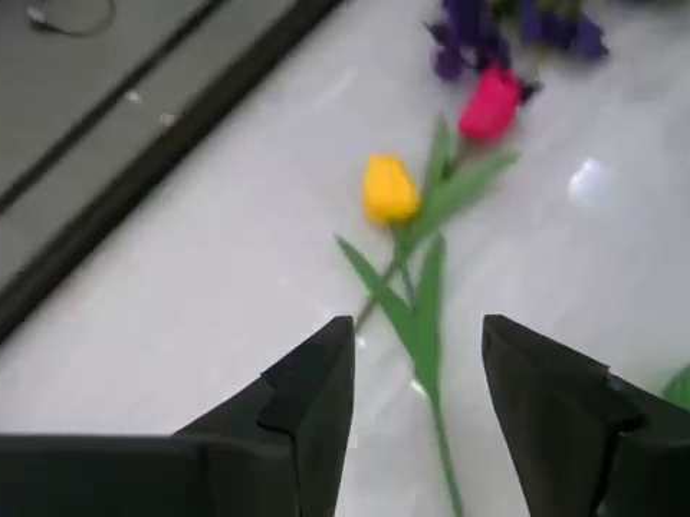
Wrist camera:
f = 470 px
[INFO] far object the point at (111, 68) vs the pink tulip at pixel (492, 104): the point at (111, 68)
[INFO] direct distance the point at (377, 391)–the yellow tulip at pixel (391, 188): 0.121 metres
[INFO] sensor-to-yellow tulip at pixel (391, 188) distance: 0.284 metres
